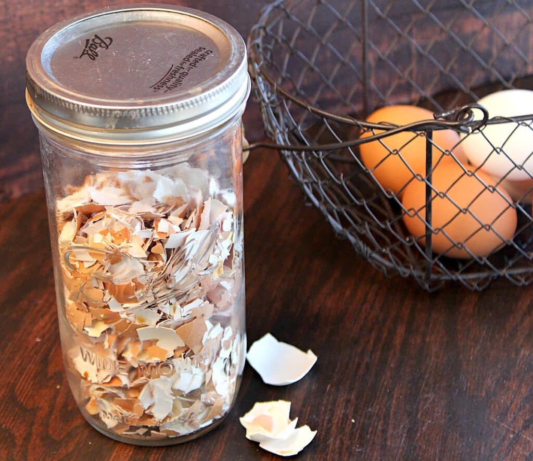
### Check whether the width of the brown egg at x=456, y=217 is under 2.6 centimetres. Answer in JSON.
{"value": false}

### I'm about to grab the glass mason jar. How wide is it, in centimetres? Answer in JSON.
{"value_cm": 7.9}

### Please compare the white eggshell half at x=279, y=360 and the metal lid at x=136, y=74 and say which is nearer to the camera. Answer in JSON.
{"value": "metal lid"}

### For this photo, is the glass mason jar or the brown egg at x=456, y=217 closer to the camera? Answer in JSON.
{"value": "glass mason jar"}

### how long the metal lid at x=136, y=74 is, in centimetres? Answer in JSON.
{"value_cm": 8.7}

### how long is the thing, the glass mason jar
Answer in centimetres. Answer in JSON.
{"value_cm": 18.1}

